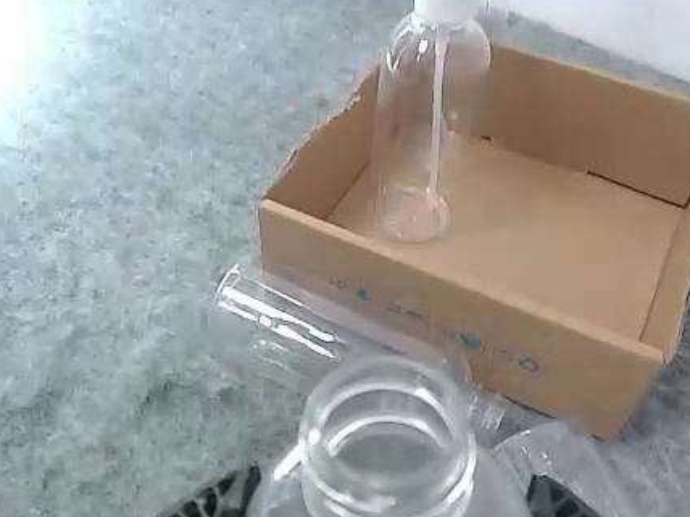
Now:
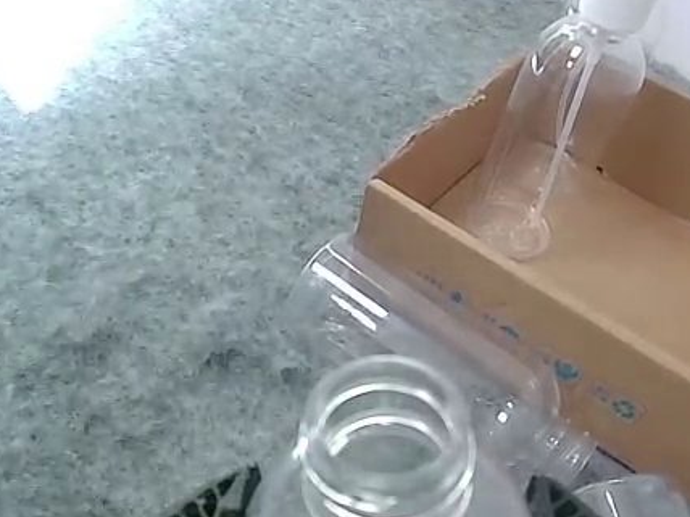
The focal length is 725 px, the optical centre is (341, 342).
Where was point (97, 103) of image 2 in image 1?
[3, 173]
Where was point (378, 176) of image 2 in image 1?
[267, 197]
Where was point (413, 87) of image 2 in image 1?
[302, 95]
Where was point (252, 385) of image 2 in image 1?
[193, 412]
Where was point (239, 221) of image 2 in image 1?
[156, 259]
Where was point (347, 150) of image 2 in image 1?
[248, 170]
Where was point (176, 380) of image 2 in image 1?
[120, 422]
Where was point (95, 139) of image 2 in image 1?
[8, 209]
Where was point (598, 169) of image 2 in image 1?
[486, 139]
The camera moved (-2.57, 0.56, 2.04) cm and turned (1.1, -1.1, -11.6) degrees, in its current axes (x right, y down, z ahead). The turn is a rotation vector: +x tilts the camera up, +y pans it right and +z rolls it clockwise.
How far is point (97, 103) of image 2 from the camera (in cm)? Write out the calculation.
Match in image 1: (3, 173)
Lens distortion: small
Corrected for the turn = (3, 173) rotated by (-1.1, 1.1, 11.6) degrees = (60, 127)
Shift in x = 60 - 97 = -37 px
Pixels from centre = 60 - 341 = -281 px
Depth = (focal length × move right - pixels from centre × move ahead) / shift = (725 × (-2.57) - (-281) × 2.04) / (-37) = (-1863.25 - (-573.24)) / (-37) = -1290.01 / (-37) = 34.9 cm
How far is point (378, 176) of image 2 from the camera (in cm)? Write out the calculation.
Match in image 1: (267, 197)
Lens distortion: small
Corrected for the turn = (267, 197) rotated by (-1.1, 1.1, 11.6) degrees = (310, 201)
Shift in x = 310 - 378 = -68 px
Pixels from centre = 310 - 341 = -31 px
Depth = (focal length × move right - pixels from centre × move ahead) / shift = (725 × (-2.57) - (-31) × 2.04) / (-68) = (-1863.25 - (-63.24)) / (-68) = -1800.01 / (-68) = 26.5 cm
